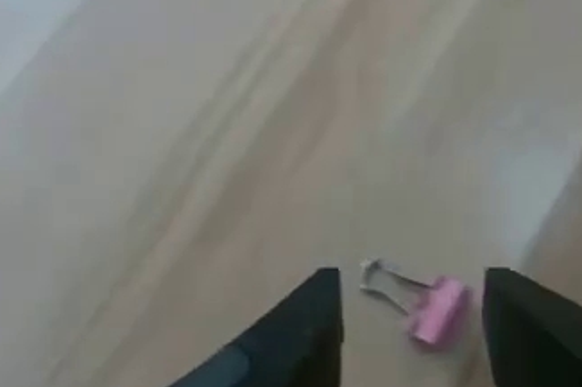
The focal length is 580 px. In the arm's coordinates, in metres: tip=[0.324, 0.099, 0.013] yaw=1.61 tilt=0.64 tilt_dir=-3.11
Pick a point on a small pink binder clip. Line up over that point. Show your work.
Small pink binder clip: pixel (436, 310)
Going straight down, the gripper lands at: (413, 312)
Offset right in the image ≈ 0.006 m
Offset up in the image ≈ 0.001 m
Image right, in the arm's axes = (cos(yaw), sin(yaw)) = (cos(1.61), sin(1.61)) = (-0.039, 0.999)
Image up, in the arm's axes = (-sin(yaw), cos(yaw)) = (-0.999, -0.039)
Move = offset right * image right + offset up * image up = 0.006 * (-0.039, 0.999) + 0.001 * (-0.999, -0.039) = (-0.001, 0.006) m
Goal = tip + move = (0.324, 0.099) + (-0.001, 0.006) = (0.323, 0.105) m
Length of the move = sqrt((-0.001)^2 + 0.006^2) = 0.006 m
Lined up already (within 0.02 m)? 0.006 < 0.02, so yes
